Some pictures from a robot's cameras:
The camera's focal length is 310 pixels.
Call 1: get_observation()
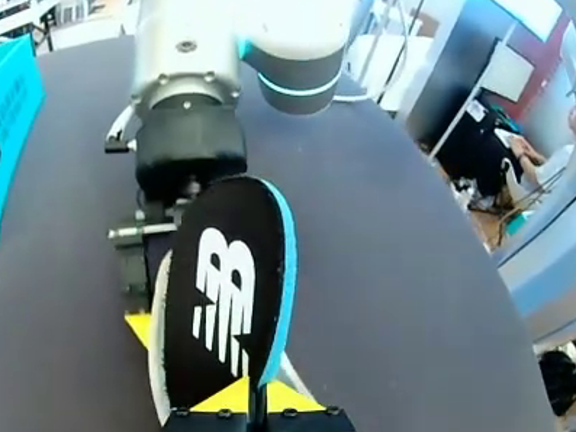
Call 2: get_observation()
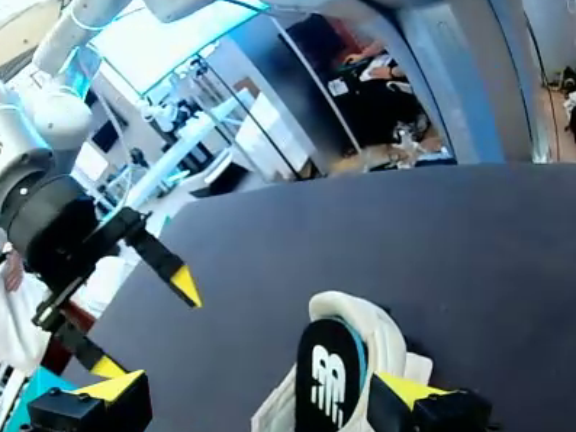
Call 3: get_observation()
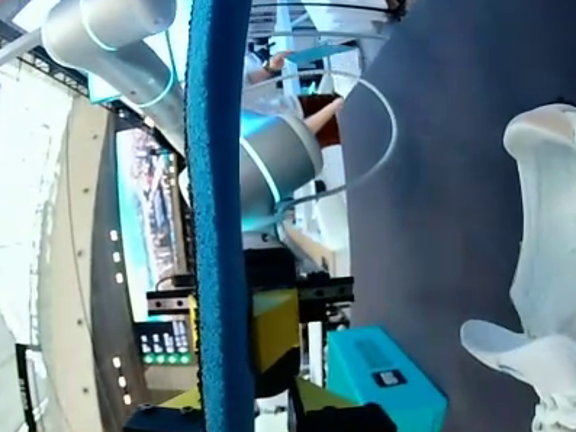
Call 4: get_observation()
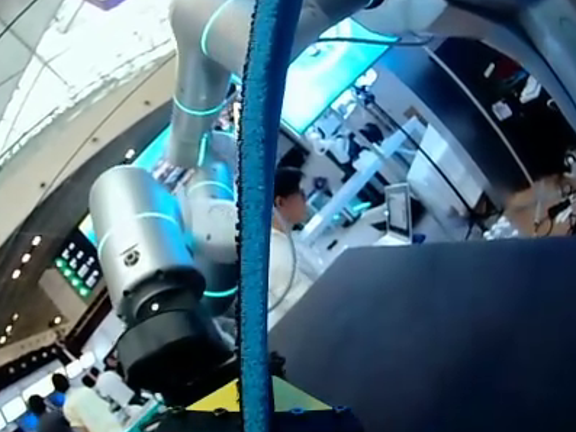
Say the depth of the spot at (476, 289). approx. 0.330 metres
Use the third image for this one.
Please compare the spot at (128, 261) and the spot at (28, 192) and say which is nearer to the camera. the spot at (28, 192)
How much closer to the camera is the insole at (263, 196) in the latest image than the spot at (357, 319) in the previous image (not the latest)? 0.865 metres
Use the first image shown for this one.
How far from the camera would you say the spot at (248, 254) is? approx. 0.122 metres
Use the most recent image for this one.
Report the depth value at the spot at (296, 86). approx. 1.353 metres
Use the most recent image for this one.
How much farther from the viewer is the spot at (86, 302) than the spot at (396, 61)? approx. 3.955 metres
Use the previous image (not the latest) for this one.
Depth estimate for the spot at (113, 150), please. approx. 5.897 metres
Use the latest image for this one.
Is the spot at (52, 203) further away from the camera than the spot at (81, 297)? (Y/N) N
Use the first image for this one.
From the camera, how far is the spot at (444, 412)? approx. 0.237 metres
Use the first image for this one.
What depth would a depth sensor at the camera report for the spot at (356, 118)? approx. 0.527 metres
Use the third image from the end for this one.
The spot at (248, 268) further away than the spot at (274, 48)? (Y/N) N
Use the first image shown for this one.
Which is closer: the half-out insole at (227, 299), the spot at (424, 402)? the half-out insole at (227, 299)
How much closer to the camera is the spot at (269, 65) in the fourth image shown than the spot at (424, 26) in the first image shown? 1.932 metres
